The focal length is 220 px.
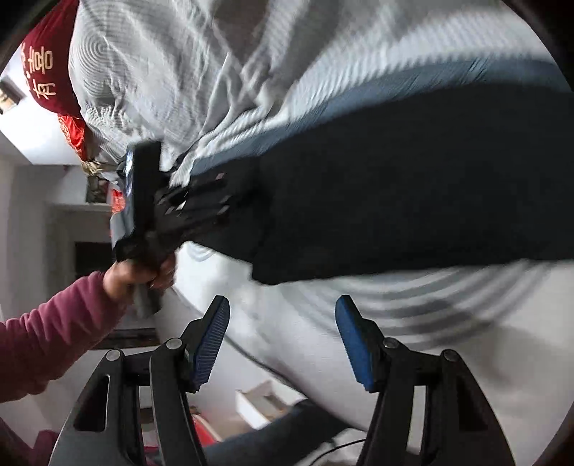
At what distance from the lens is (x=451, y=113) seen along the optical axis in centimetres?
11.5

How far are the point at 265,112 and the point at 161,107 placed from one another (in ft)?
0.94

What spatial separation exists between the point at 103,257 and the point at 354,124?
14.557 ft

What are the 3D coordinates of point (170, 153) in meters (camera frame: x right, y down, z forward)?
(-0.359, -0.294, 0.603)

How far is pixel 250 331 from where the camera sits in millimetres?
322

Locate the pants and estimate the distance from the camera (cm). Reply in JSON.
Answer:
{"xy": [413, 186], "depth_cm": 14.8}

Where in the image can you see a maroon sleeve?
[54, 333]

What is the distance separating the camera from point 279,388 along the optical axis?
2.995 ft

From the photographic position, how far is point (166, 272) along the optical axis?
0.22m

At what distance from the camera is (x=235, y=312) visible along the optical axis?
35.3cm

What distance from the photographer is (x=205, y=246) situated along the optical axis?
41.0cm

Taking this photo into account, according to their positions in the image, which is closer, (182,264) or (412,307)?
(412,307)

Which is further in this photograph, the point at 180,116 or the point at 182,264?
the point at 182,264

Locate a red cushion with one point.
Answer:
(47, 65)

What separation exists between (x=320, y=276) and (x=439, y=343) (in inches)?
5.11

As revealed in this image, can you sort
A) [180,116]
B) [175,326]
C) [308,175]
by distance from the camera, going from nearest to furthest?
[308,175] < [180,116] < [175,326]

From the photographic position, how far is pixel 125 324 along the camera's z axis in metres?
3.21

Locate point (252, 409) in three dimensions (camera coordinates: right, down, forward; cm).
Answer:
(-14.4, 79.8, 85.0)

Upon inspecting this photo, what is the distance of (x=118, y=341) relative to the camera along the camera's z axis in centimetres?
286.7

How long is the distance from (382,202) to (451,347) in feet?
0.43
